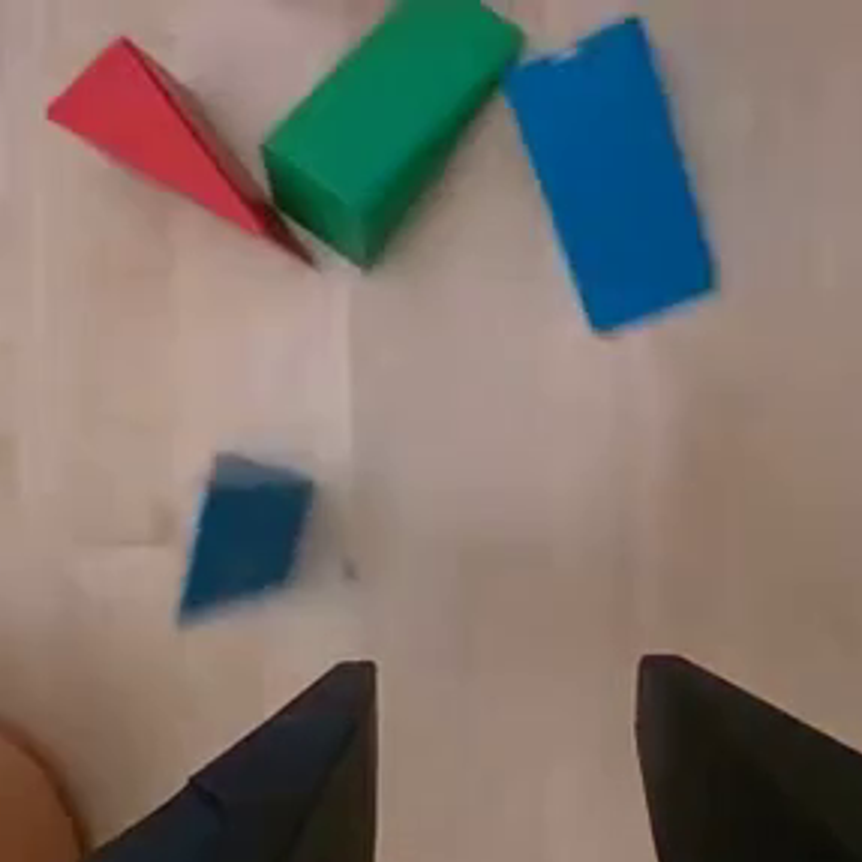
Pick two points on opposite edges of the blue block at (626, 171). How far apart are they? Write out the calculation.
Actual span ≈ 2.9 cm
Edges: (548, 200), (681, 152)
Span in the image = √((681 − 548)² + (200 − 152)²) = 141 px
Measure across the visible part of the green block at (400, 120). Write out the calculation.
Actual span ≈ 3.1 cm
Edges: (334, 72), (448, 155)
Span in the image = √((448 − 334)² + (155 − 72)²) = 141 px
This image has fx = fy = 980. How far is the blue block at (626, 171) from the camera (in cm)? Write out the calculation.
Depth = focal length × actual span ÷ span in the image = 980 × 2.9 ÷ 141 = 20.2 cm
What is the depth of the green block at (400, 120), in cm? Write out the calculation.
Depth = focal length × actual span ÷ span in the image = 980 × 3.1 ÷ 141 = 21.5 cm
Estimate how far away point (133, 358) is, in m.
0.251
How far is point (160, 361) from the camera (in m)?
0.249
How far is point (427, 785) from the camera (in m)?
0.242
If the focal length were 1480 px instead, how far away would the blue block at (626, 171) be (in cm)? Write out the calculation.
Depth = focal length × actual span ÷ span in the image = 1480 × 2.9 ÷ 141 = 30.4 cm
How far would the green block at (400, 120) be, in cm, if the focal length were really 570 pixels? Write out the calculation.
Depth = focal length × actual span ÷ span in the image = 570 × 3.1 ÷ 141 = 12.5 cm
